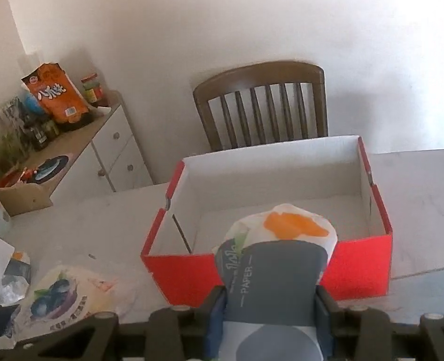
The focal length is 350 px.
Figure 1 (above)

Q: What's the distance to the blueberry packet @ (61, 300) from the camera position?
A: ~19.8 in.
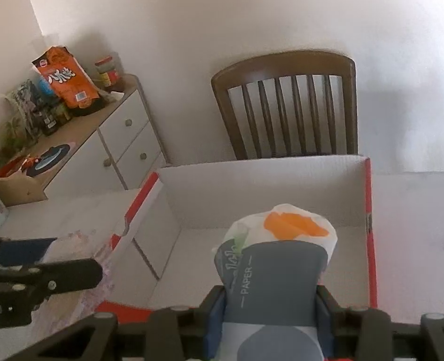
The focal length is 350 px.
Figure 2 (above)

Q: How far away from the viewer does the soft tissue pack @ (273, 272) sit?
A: ~5.2 in.
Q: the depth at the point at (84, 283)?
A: ~7.2 in.
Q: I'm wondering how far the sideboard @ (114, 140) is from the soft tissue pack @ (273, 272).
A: ~38.8 in.
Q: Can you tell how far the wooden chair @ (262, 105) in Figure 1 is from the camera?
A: ~48.3 in.
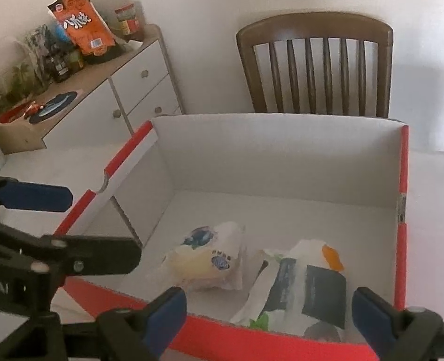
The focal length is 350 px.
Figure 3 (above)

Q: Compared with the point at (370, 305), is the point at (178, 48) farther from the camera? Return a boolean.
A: True
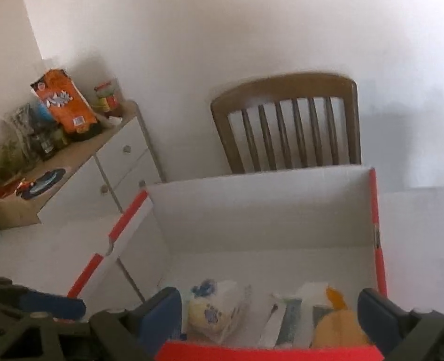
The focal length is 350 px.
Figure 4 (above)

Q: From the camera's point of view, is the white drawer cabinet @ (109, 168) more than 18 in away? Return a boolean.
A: True
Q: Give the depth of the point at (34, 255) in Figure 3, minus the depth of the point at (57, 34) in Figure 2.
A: -39.4 in.
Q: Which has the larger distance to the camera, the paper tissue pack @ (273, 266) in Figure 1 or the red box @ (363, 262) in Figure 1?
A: The red box.
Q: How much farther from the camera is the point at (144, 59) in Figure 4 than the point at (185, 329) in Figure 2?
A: 39.5 in.
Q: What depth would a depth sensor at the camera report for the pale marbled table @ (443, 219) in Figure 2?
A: ~15.1 in.
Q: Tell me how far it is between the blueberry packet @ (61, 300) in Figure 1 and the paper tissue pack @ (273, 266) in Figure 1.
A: ~19.4 in.
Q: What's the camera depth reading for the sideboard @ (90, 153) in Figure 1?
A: ~39.1 in.
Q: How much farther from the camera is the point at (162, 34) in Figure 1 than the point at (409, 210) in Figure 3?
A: 31.0 in.
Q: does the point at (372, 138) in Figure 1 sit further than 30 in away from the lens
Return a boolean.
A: True
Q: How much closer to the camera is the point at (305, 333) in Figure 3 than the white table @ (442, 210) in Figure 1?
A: 9.1 in.
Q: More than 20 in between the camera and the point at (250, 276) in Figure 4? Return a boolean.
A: False
